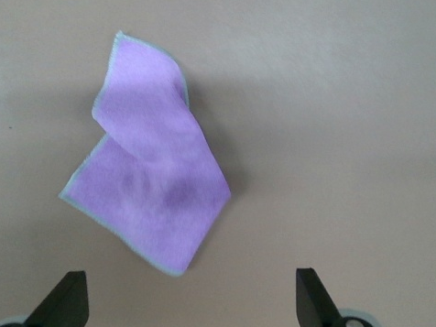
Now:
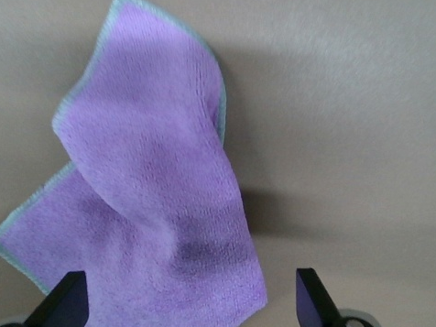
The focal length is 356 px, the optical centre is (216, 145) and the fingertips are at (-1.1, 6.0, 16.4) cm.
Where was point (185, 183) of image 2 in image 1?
[170, 129]
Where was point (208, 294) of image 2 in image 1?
[194, 190]
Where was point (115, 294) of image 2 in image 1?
[143, 206]
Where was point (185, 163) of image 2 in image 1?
[168, 119]
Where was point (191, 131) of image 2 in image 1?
[169, 101]
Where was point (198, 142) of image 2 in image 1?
[174, 107]
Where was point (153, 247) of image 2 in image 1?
[160, 171]
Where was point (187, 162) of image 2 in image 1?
[169, 119]
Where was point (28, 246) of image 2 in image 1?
[85, 194]
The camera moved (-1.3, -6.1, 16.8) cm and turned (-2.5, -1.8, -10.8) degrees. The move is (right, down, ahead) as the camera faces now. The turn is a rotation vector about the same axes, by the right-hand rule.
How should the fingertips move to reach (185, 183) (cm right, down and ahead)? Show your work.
In image 1: (170, 129)
Lens distortion: small
With the camera's turn undone = (170, 129) rotated by (2.5, 1.8, 10.8) degrees = (186, 106)
Disparity in y = 106 − 183 = -77 px
Pixels from centre = 106 − 145 = -39 px
Depth = (focal length × move down − pixels from centre × move ahead) / disparity = (356 × (-6.1) − (-39) × 16.8) / (-77) = (-2171.6 − (-655.2)) / (-77) = -1516.4 / (-77) = 19.7 cm
Right of the camera = (x − centre x) × depth / focal length = (185 − 216) × 19.7 / 356 = -1.7 cm
Down from the camera = (y − centre y) × depth / focal length = (183 − 145) × 19.7 / 356 = 2.1 cm
Offset = (right, down, depth) − fingertips = (-1.7, 2.1, 19.7) − (-1.1, 6.0, 16.4) = (-0.6, -3.9, 3.3) cm
Between the fingers? no
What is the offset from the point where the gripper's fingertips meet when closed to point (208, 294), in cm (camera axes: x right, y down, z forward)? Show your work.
In image 1: (194, 190)
Lens distortion: small
With the camera's turn undone = (194, 190) rotated by (2.5, 1.8, 10.8) degrees = (199, 170)
Disparity in y = 170 − 294 = -124 px
Pixels from centre = 170 − 145 = 25 px
Depth = (focal length × move down − pixels from centre × move ahead) / disparity = (356 × (-6.1) − 25 × 16.8) / (-124) = (-2171.6 − 420) / (-124) = -2591.6 / (-124) = 20.9 cm
Right of the camera = (x − centre x) × depth / focal length = (208 − 216) × 20.9 / 356 = -0.5 cm
Down from the camera = (y − centre y) × depth / focal length = (294 − 145) × 20.9 / 356 = 8.7 cm
Offset = (right, down, depth) − fingertips = (-0.5, 8.7, 20.9) − (-1.1, 6.0, 16.4) = (0.6, 2.7, 4.5) cm
Between the fingers? no
